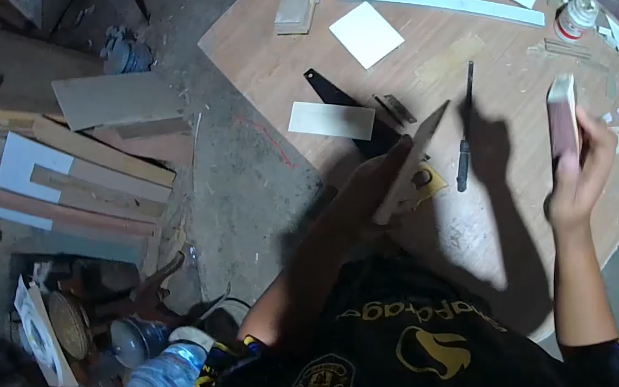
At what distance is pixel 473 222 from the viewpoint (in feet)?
2.171

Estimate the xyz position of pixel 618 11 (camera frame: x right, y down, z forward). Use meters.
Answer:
(0.837, -0.507, 0.518)

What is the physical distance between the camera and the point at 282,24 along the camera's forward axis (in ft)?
2.419

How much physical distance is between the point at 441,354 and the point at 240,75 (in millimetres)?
781

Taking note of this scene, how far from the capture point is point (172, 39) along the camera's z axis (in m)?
1.816

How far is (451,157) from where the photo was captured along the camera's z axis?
2.206 ft

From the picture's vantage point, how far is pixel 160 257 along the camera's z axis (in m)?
1.712

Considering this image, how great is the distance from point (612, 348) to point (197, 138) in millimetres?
1821

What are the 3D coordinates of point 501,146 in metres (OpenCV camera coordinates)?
(0.426, -0.101, 0.652)

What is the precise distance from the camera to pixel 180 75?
177.4 centimetres

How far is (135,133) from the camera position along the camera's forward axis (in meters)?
1.614

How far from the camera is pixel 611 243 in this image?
0.559m

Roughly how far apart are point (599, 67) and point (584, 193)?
651 millimetres

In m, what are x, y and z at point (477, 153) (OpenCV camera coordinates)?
(0.367, -0.084, 0.662)

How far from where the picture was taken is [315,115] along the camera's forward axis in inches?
29.91
